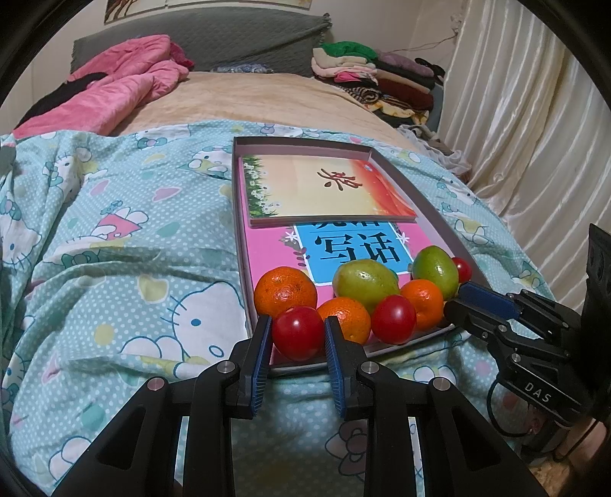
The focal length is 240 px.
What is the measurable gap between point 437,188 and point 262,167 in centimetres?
33.0

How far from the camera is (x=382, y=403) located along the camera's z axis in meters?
0.059

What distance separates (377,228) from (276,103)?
55.5cm

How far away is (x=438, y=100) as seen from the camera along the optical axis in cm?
123.0

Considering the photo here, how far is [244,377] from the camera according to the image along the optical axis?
7.4cm

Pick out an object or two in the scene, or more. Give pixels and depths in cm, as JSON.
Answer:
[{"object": "red cherry tomato", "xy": [298, 333], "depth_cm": 10.9}, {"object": "shallow tray", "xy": [239, 237], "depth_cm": 16.6}]

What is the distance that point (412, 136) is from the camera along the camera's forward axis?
1216mm

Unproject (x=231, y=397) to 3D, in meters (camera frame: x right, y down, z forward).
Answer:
(-0.023, 0.045, 0.067)

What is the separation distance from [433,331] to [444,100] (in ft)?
6.126

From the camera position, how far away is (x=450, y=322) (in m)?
0.147

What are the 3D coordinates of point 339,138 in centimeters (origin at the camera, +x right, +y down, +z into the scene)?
(7.5, -24.2, 41.6)

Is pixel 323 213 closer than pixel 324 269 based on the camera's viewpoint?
No

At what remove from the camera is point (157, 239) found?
16.4 centimetres

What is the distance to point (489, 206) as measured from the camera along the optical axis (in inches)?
41.92

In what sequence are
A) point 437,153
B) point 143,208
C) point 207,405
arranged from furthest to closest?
point 437,153 → point 143,208 → point 207,405

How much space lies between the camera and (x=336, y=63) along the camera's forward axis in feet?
3.837

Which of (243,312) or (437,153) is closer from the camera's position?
(243,312)

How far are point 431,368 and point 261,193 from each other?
230 mm
